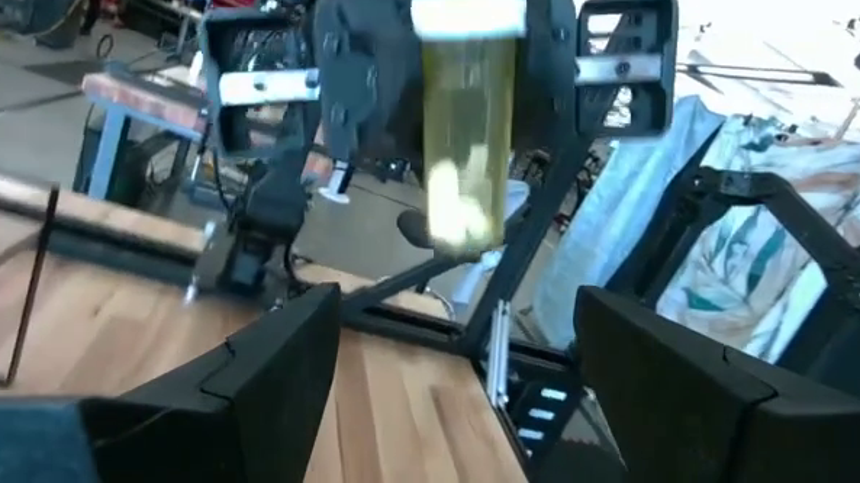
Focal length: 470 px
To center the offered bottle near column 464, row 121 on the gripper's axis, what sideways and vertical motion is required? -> 0.1 cm right and 3.7 cm up
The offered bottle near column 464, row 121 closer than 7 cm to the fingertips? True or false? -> true
